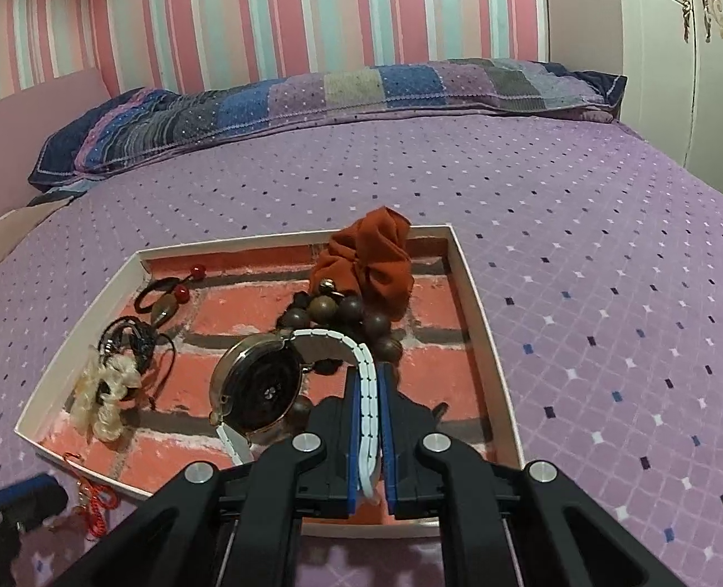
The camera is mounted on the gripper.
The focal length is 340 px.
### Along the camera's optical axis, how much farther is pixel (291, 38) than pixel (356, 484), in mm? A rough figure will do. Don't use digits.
one thousand one hundred twenty-seven millimetres

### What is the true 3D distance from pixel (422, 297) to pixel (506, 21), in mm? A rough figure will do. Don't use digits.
one thousand five hundred eighty-two millimetres

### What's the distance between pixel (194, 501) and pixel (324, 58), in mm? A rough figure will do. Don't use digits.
one thousand six hundred twenty-six millimetres

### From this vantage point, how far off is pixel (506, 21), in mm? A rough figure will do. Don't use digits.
one thousand seventy-nine millimetres

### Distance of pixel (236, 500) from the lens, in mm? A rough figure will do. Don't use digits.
sixty-three millimetres

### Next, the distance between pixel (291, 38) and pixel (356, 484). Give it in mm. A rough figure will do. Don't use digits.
one thousand six hundred fifty-nine millimetres

